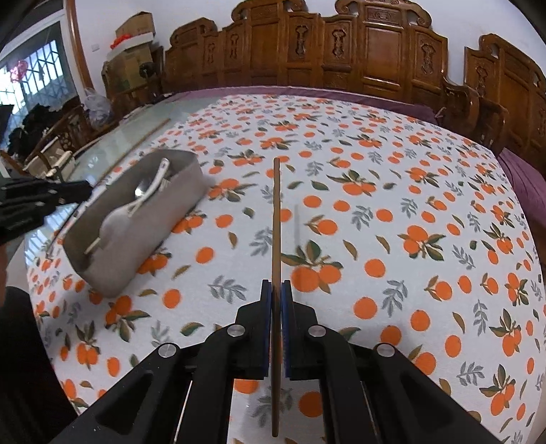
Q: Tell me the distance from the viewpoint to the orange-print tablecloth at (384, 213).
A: 23.4cm
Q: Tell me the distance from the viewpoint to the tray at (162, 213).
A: 23.0cm
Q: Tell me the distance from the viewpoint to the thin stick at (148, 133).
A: 55.4cm
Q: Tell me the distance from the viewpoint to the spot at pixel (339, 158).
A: 31.9cm
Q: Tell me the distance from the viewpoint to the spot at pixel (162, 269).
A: 21.4cm
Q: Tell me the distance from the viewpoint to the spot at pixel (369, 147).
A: 33.8cm
